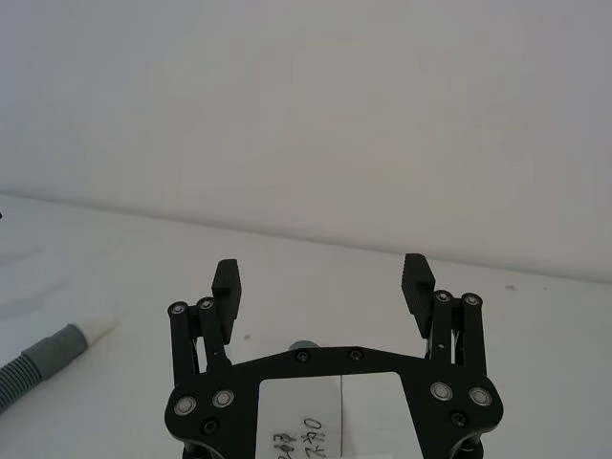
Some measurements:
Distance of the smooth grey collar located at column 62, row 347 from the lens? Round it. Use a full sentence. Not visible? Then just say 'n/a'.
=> The range from the camera to the smooth grey collar located at column 62, row 347 is 30 cm.
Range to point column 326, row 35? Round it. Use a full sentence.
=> The camera sees point column 326, row 35 at a depth of 38 cm.
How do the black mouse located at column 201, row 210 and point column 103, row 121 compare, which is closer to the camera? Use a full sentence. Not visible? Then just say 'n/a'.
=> n/a
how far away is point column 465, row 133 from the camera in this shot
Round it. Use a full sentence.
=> The photo places point column 465, row 133 at a depth of 40 cm.
